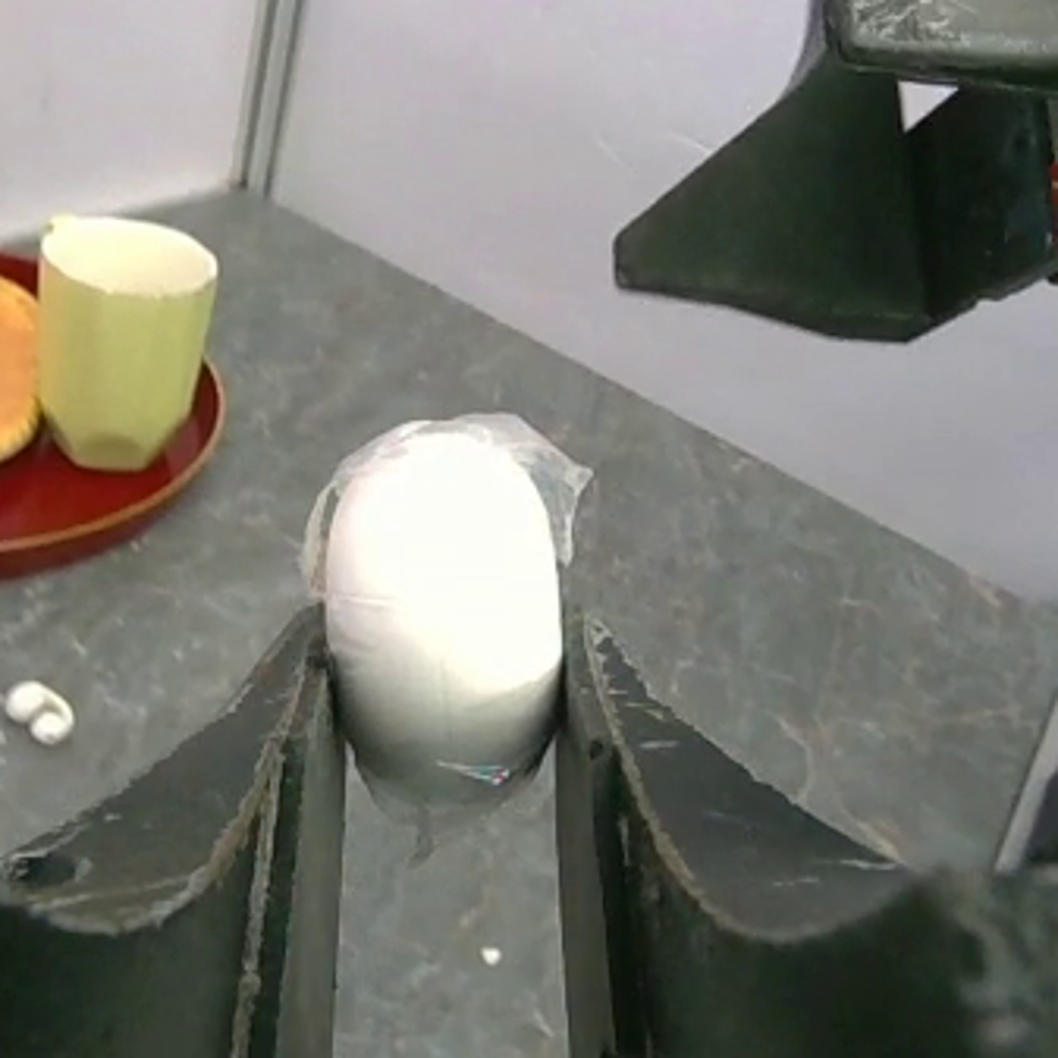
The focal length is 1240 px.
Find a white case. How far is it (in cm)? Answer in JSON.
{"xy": [444, 591], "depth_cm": 12.4}
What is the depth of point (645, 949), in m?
0.076
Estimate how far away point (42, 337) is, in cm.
60.7
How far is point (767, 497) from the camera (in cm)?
80.0
